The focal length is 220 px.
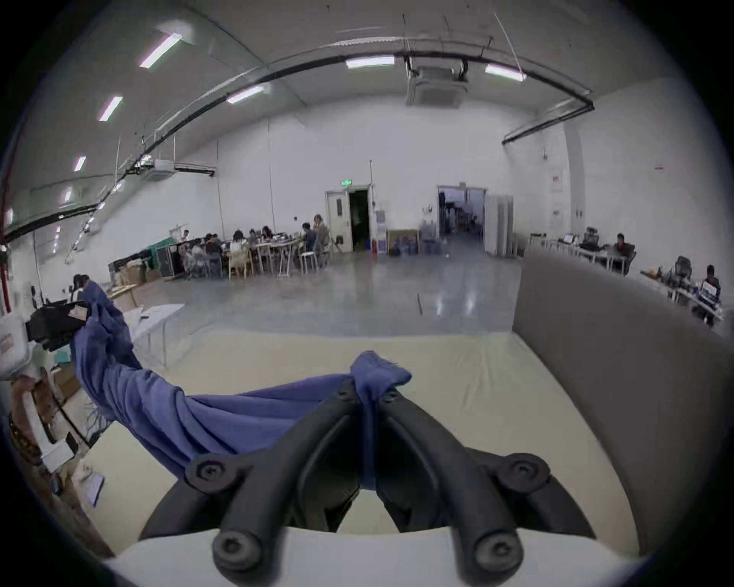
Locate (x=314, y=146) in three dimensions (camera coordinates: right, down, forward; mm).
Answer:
(-1740, -4880, 5988)

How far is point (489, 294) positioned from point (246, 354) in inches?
130.33

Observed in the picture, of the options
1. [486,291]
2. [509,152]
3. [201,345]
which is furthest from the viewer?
[509,152]

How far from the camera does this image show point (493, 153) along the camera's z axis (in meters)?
5.448

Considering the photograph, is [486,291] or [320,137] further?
[320,137]

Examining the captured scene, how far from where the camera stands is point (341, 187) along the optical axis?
21.138ft

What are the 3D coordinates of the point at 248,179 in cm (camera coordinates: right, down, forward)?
(-432.5, -416.7, 648.2)

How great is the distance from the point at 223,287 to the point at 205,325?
2.181 m

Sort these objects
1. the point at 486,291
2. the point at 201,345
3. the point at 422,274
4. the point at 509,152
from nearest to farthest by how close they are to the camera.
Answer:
the point at 201,345, the point at 486,291, the point at 422,274, the point at 509,152

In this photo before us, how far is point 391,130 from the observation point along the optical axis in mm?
5622

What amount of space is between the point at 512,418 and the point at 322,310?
100.33 inches

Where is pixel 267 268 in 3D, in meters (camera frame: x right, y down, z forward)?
(-2.719, -0.710, 5.562)

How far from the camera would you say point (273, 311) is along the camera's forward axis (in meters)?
2.926

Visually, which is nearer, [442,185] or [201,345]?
[201,345]

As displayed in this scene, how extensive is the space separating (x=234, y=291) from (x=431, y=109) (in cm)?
771.9

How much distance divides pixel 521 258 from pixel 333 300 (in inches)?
221.99

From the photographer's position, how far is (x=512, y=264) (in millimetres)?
4884

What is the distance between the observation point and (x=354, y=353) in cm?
106.5

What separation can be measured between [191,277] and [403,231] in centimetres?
696.9

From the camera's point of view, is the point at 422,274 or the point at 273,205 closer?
the point at 422,274

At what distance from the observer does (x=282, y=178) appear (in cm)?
644.0

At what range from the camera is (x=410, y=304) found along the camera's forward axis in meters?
2.909

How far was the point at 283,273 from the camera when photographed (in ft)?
16.660
